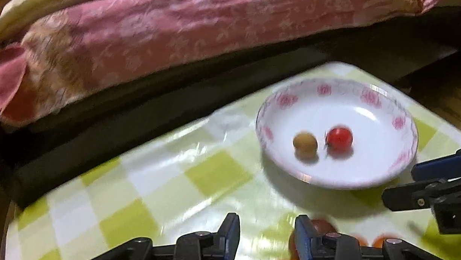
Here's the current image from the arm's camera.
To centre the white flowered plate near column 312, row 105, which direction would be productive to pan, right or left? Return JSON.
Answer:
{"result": "right"}
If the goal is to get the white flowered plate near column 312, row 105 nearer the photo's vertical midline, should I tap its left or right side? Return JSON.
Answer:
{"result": "right"}
